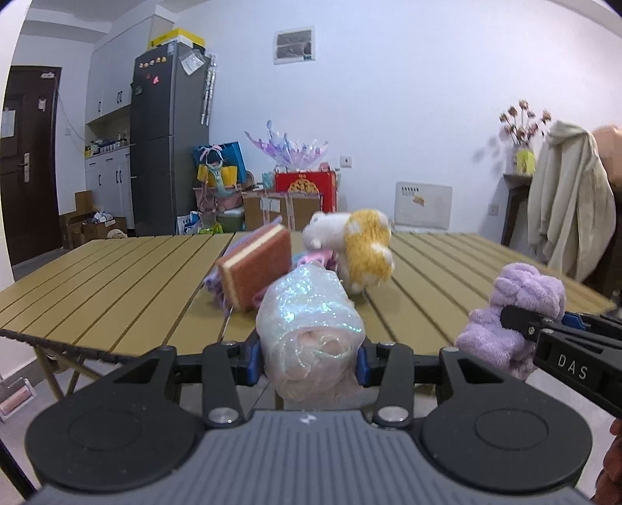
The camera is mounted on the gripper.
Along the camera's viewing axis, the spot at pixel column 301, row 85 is 207.5 cm out.
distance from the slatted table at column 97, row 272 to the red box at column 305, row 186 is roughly 152.0 cm
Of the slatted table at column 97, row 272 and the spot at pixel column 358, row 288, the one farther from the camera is the slatted table at column 97, row 272.
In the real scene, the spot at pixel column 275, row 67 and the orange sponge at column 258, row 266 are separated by 240.7 cm, point to point.
